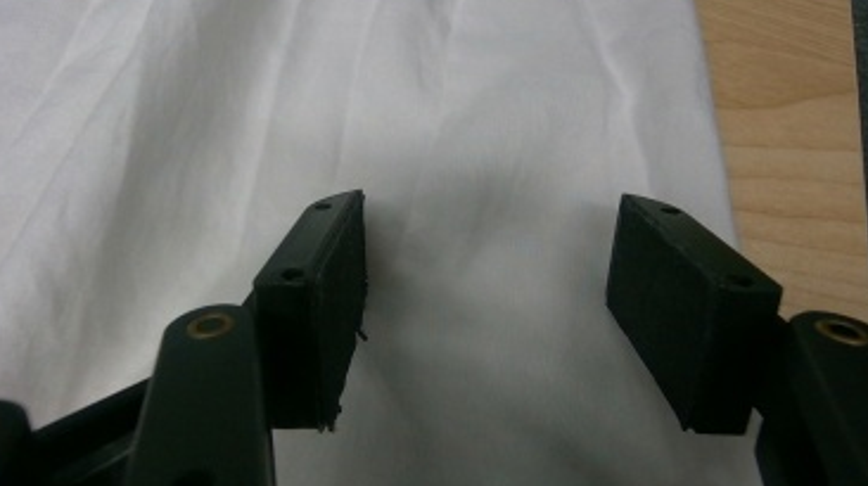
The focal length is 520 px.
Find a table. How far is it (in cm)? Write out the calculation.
Pixel: (783, 93)
Endpoints: (720, 128), (859, 118)
Size in the image = √((859 - 720)² + (128 - 118)²) = 139 px
True size ≈ 3.7 cm
Distance from the camera = focal length × true size / size in the image = 520 × 3.7 / 139 = 13.8 cm
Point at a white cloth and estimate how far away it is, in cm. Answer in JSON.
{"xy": [292, 79], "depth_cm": 14.2}
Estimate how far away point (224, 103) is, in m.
0.137
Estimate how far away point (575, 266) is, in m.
0.100
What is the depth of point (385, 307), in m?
0.098
